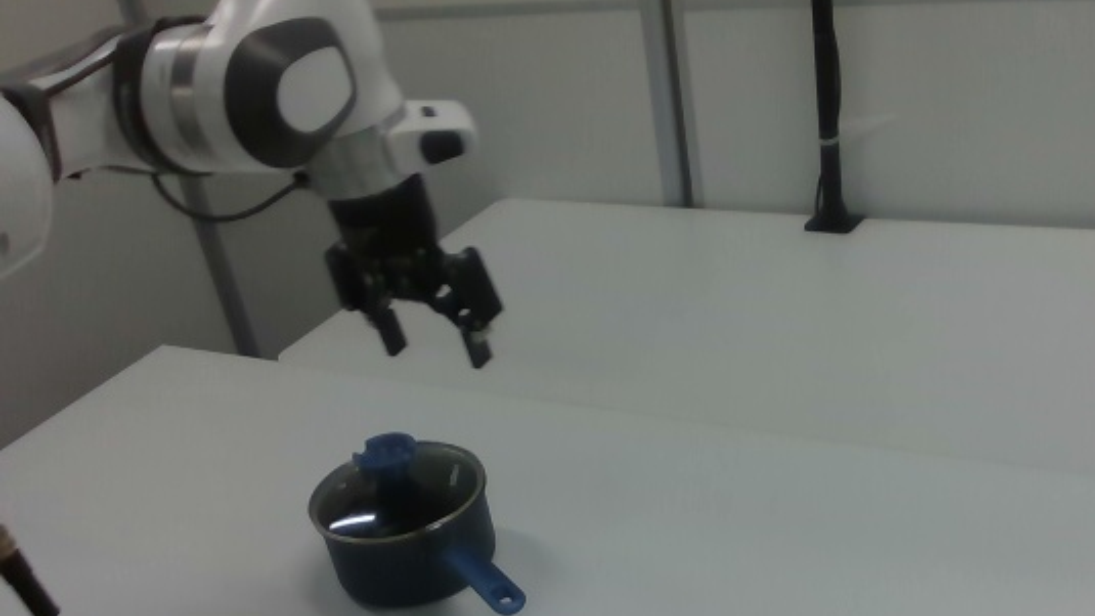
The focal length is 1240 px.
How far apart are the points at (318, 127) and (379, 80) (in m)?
0.093
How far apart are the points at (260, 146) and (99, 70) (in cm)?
12.5
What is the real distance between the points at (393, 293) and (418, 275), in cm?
4.1
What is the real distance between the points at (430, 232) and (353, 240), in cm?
5.9
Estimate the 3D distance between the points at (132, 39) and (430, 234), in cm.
24.4
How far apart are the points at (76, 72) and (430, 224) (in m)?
0.263
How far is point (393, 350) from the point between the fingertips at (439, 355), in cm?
4.4
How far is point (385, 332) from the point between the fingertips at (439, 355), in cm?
4.9
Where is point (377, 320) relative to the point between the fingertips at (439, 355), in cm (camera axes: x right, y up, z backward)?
-5.1, 2.9, 0.3
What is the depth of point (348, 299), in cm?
104.1
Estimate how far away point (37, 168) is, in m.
0.646
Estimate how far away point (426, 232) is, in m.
0.960
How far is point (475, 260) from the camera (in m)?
0.967
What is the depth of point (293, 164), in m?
0.829
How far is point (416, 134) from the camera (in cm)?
90.8
